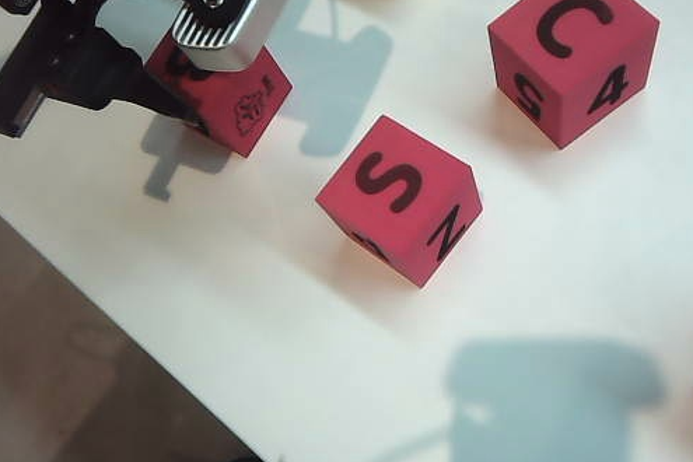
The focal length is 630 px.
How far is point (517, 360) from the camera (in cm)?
29.0
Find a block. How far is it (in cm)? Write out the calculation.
Location: (571, 46)
Endpoints: (511, 99), (635, 2)
Size in pixels = √((635 − 511)² + (99 − 2)²) = 157 px
True size ≈ 6.8 cm
Distance = focal length × true size ÷ size in pixels = 630 × 6.8 ÷ 157 = 27.3 cm
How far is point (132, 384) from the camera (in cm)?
121.0
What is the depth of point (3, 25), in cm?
46.1
